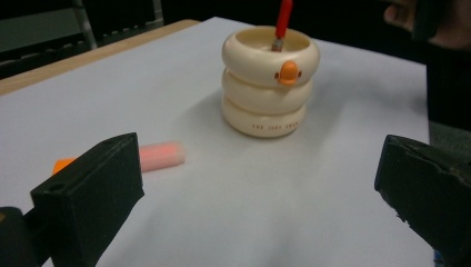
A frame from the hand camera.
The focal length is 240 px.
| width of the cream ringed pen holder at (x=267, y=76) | 10 cm |
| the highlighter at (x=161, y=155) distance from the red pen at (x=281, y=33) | 18 cm |
